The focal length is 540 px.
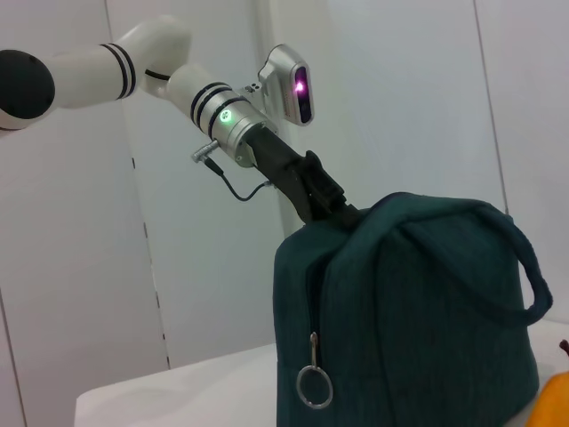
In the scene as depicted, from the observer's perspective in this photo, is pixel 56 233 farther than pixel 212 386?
Yes

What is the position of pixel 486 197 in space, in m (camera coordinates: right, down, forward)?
(0.262, -0.023, 0.723)

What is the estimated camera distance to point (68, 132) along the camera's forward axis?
143.9cm

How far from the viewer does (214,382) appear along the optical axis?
0.682m

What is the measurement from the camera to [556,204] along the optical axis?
62.7cm

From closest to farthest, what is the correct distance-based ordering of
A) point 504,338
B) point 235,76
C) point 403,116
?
point 504,338 < point 403,116 < point 235,76

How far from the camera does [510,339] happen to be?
428mm

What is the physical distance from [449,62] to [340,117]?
317mm

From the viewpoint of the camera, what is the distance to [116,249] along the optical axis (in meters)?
1.499

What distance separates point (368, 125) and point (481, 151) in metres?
0.270

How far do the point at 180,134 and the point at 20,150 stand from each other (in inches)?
16.12

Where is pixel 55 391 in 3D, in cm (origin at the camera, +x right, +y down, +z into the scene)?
(-63.2, 47.6, 146.3)

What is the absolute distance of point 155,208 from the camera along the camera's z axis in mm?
1489

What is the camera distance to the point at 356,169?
1.013 metres

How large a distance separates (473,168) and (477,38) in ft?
0.548

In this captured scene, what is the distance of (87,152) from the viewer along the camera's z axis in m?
1.456

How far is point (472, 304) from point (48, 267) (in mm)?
1309

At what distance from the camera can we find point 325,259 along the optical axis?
1.324 feet

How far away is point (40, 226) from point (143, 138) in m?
0.357

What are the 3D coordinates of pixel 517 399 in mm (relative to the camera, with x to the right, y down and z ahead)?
(185, 151, 443)

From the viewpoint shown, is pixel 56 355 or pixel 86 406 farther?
pixel 56 355

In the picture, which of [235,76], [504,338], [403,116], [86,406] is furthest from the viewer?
[235,76]

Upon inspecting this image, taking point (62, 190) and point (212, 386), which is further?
point (62, 190)
